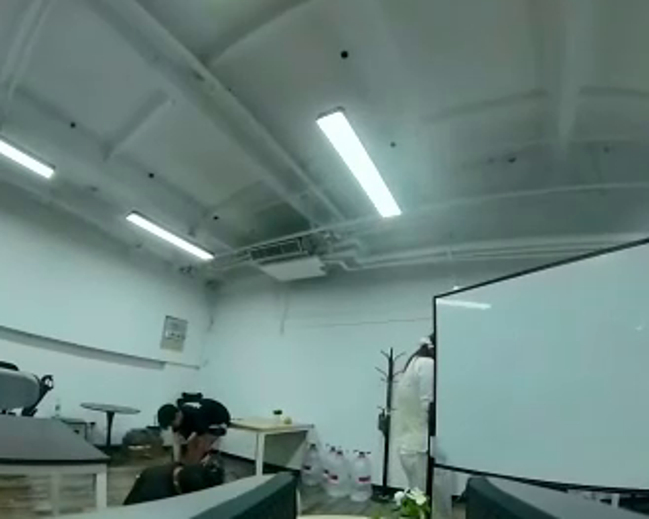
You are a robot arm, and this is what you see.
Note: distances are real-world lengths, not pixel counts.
Could you work out the distance between the spot at (x=421, y=75) and the spot at (x=214, y=89)? Roughly is fine. Answer in a sentence.
The spot at (x=421, y=75) and the spot at (x=214, y=89) sit about 1.7 m from each other.
Camera-to-spot at (x=143, y=381) range? Roughly is fine. Answer in a sentence.
The camera sees the spot at (x=143, y=381) at a depth of 4.2 m.
How far do you reckon the spot at (x=444, y=176) is from the spot at (x=184, y=334)? Roughly is fine. Answer in a sentence.
The distance from the spot at (x=444, y=176) to the spot at (x=184, y=334) is 4.7 m.
Depth of the spot at (x=139, y=340) from the viewer? Roughly is fine. Answer in a sentence.
The spot at (x=139, y=340) has a depth from the camera of 4.3 m.
The spot at (x=184, y=334) — depth? Roughly is fine. Answer in a sentence.
The spot at (x=184, y=334) appears at a camera distance of 5.0 m.
What's the z-distance of the spot at (x=421, y=75) from the camera? Roughly is fine. Answer in a sentence.
From where the picture was taken, the spot at (x=421, y=75) is about 2.4 m away.
What depth would a depth sensor at the camera report for the spot at (x=330, y=74)? Roughly is fine. Answer in a sentence.
Measured from the camera, the spot at (x=330, y=74) is 2.5 m away.
